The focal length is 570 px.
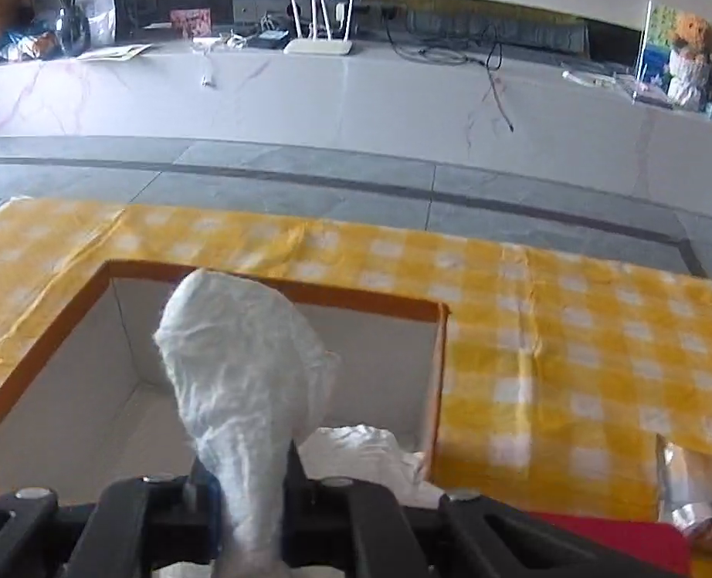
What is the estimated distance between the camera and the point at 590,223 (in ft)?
4.954

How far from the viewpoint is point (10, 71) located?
1.771m

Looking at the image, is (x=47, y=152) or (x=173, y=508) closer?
(x=173, y=508)

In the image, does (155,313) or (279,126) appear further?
(279,126)

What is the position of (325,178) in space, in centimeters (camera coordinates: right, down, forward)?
(-8.2, -31.2, 162.6)

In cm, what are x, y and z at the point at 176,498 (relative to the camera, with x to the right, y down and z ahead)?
(-2.9, 3.5, 9.0)

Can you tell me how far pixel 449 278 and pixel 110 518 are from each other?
48.5 centimetres

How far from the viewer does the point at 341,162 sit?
1713mm

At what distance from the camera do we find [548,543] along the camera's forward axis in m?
0.076

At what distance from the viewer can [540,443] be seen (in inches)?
15.14

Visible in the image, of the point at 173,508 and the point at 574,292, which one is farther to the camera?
the point at 574,292

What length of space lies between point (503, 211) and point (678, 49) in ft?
2.750

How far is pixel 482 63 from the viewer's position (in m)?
1.613

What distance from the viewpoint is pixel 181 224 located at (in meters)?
0.601

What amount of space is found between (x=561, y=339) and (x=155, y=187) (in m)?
1.363

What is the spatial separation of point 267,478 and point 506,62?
5.872 feet

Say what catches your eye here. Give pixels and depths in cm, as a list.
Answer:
- orange-rimmed box (374, 333): 33.8 cm

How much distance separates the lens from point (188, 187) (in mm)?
1571
